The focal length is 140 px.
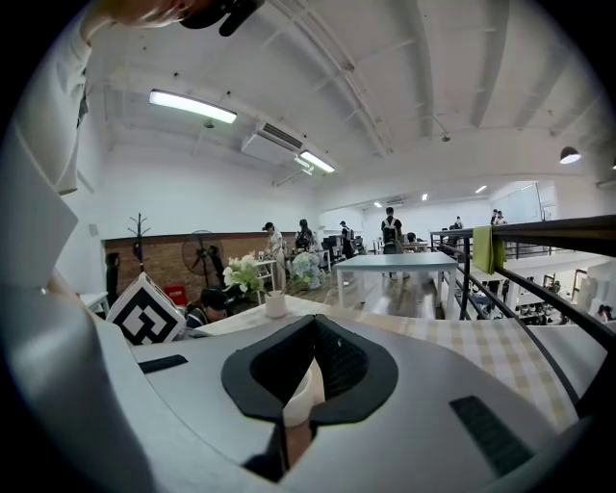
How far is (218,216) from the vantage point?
7.583 feet

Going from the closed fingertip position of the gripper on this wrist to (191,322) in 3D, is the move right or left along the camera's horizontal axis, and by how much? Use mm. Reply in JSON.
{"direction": "left", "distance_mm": 679}

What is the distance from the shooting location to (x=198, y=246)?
180.9 cm

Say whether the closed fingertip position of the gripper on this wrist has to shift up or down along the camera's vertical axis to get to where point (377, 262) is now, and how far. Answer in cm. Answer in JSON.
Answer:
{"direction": "down", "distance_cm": 11.4}

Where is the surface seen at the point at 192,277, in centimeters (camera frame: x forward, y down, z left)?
(189.2, 51.7, 200.0)

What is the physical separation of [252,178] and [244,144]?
1.111 m

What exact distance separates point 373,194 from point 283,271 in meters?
2.942

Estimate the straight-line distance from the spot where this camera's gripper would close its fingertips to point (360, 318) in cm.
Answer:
40.9

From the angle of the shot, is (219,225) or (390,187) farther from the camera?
(390,187)

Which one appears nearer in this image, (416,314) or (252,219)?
(416,314)

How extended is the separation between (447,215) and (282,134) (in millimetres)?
4342

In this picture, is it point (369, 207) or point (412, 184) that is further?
point (369, 207)

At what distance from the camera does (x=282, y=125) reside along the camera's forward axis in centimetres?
199.1

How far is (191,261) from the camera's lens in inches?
67.44

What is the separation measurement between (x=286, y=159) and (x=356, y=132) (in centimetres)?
153.8

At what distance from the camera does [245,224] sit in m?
2.758

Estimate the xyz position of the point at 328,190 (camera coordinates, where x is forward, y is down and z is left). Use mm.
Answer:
(4275, -1697, -371)

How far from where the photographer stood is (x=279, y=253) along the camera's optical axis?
2.609m

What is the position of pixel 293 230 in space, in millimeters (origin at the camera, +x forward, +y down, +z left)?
(3777, -395, 616)

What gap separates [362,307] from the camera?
1866 millimetres

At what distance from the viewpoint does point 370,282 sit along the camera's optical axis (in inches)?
114.29

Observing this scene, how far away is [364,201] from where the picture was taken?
3.764 metres

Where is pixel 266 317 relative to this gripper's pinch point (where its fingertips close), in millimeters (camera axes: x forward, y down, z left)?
(380, 210, 178)

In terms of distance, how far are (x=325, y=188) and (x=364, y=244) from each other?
2.268 metres

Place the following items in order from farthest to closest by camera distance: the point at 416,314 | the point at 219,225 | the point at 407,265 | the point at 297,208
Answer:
the point at 297,208, the point at 219,225, the point at 416,314, the point at 407,265

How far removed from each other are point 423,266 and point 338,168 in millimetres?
3373

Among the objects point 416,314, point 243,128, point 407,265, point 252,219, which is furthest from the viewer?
point 252,219
